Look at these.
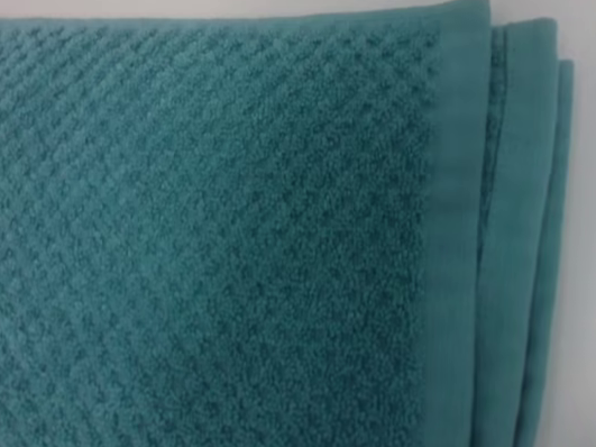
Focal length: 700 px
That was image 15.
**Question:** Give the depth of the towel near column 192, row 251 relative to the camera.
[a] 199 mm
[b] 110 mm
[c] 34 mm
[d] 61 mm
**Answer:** a

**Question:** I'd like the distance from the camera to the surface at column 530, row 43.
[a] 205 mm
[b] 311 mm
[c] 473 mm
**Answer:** a

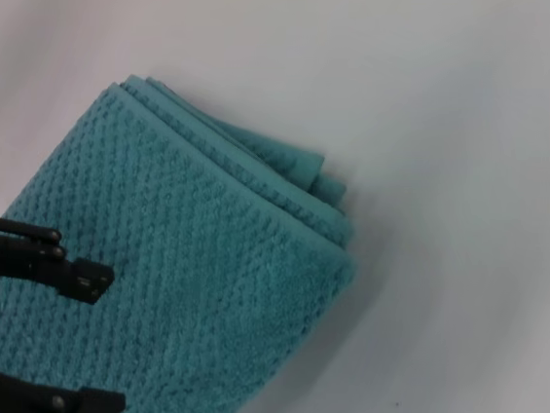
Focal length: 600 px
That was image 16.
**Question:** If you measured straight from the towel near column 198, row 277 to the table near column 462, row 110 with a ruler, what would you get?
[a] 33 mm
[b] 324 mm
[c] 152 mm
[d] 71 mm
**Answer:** c

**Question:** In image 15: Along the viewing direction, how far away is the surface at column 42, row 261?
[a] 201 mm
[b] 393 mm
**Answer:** a

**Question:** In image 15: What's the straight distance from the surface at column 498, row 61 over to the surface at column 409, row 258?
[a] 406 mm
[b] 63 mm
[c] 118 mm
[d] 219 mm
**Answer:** b

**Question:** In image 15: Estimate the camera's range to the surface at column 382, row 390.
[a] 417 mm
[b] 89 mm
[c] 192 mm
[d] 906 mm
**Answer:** c

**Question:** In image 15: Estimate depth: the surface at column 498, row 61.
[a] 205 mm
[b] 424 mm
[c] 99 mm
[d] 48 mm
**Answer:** a

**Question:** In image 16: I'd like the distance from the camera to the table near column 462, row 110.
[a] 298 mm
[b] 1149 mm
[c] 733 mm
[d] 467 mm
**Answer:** a

